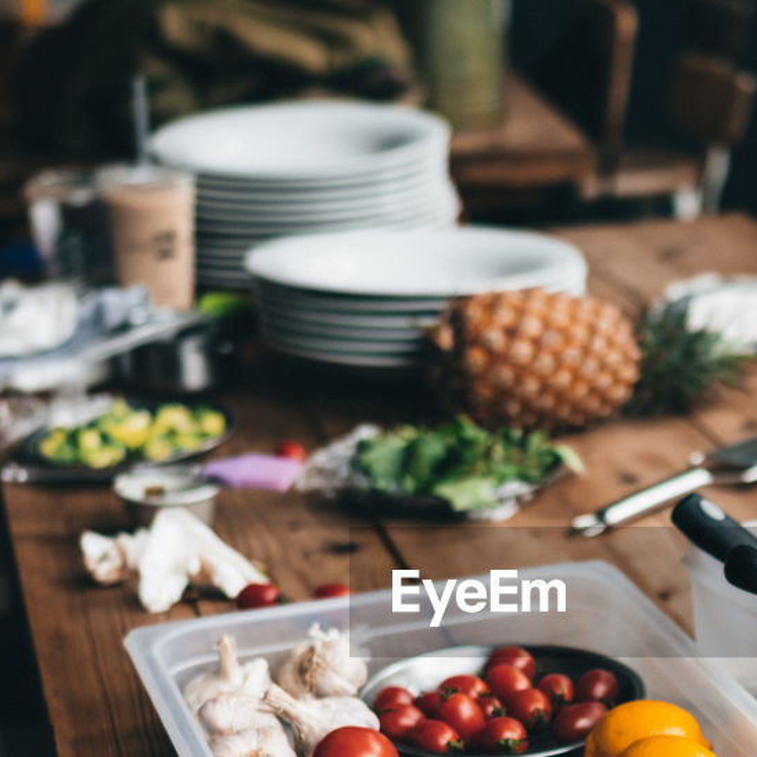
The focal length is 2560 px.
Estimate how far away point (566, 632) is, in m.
1.651
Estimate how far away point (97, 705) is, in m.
1.605
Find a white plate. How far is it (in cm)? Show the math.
Position in the image: (418, 261)
Endpoints: (247, 265), (584, 261)
Size in pixels = sqrt((584 - 247)^2 + (265 - 261)^2) = 337 px
True size ≈ 28.8 cm
Distance from the camera = focal length * true size / size in pixels = 2560 * 28.8 / 337 = 218.8 cm
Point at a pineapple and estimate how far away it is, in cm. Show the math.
Position in the image: (537, 359)
Endpoints: (438, 354), (639, 365)
Size in pixels = sqrt((639 - 438)^2 + (365 - 354)^2) = 201 px
True size ≈ 15.4 cm
Distance from the camera = focal length * true size / size in pixels = 2560 * 15.4 / 201 = 196.1 cm
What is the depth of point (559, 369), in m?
1.953
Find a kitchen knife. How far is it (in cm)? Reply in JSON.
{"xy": [728, 472], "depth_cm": 193.4}
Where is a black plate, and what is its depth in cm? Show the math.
Position in the image: (472, 663)
Endpoints: (362, 698), (642, 684)
Size in pixels = sqrt((642 - 362)^2 + (698 - 684)^2) = 280 px
True size ≈ 17.4 cm
Distance from the camera = focal length * true size / size in pixels = 2560 * 17.4 / 280 = 159.1 cm
